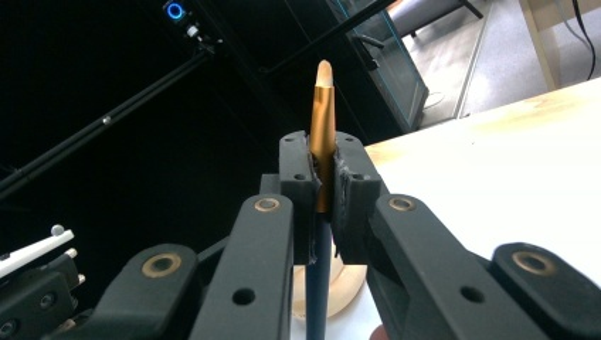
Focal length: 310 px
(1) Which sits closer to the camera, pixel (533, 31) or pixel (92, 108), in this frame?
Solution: pixel (92, 108)
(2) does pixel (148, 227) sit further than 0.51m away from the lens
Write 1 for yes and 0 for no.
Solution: 1
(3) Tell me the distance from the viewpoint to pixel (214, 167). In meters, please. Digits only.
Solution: 1.33
